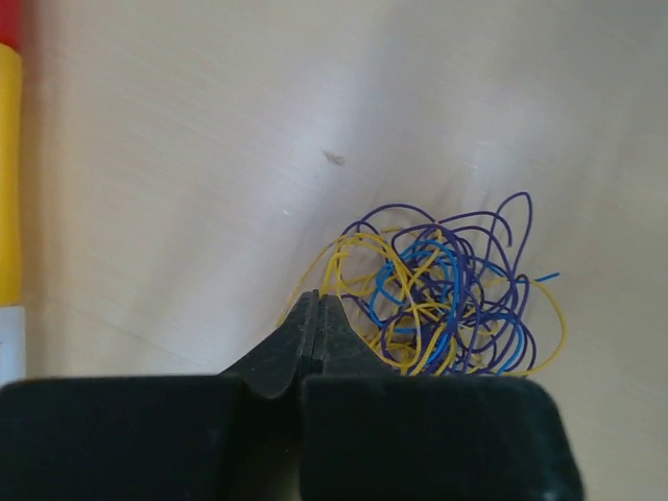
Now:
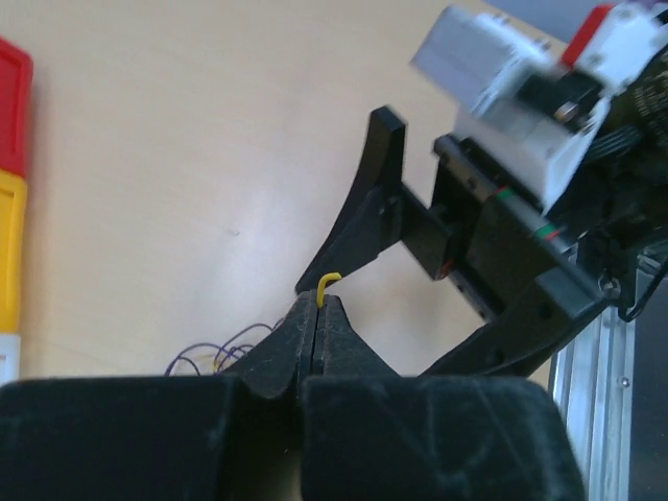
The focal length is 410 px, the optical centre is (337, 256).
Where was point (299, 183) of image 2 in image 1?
[450, 83]
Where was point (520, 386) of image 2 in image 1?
on the gripper
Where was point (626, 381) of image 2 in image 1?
out of view
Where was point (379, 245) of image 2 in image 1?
moved
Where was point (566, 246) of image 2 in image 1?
out of view
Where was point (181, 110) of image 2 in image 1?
out of view
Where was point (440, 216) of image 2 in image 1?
out of view
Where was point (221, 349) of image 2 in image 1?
hidden
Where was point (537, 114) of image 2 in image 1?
out of view
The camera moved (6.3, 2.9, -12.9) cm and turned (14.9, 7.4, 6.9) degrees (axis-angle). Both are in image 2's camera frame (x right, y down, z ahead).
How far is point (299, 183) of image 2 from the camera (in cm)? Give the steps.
In image 1: (450, 83)
Lens distortion: small
With the camera's turn undone = (450, 83) rotated by (-14.9, -7.4, -6.9) degrees = (375, 193)
Shift in x = 375 - 299 = 76 px
Pixels from centre = 375 - 337 = 38 px
Depth = (focal length * move right - pixels from centre * move ahead) / shift = (410 * 6.3 - 38 * (-12.9)) / 76 = (2583 - (-490.2)) / 76 = 3073.2 / 76 = 40.4 cm
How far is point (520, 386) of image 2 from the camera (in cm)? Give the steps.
In image 1: it moves with the camera, so can't triangulate
Depth ≈ 3.4 cm
